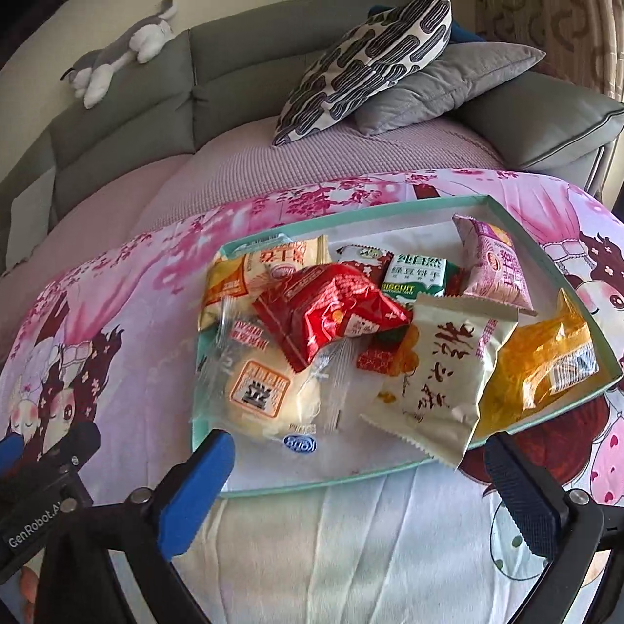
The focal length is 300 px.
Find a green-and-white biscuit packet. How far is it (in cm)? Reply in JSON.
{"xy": [416, 276], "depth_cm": 20.1}
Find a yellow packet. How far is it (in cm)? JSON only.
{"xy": [542, 371], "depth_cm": 14.6}
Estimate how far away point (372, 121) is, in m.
0.42
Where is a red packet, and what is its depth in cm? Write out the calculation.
Location: (332, 312)
Endpoints: (271, 334), (377, 287)
Size in the image = sqrt((377 - 271)^2 + (334 - 287)^2) = 116 px
Physical size ≈ 6.5 cm
Distance = focal length * physical size / size in the image = 300 * 6.5 / 116 = 16.8 cm
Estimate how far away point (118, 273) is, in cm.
32.8
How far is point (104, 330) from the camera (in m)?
0.27
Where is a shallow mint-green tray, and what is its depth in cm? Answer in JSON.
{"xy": [543, 288], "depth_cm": 22.2}
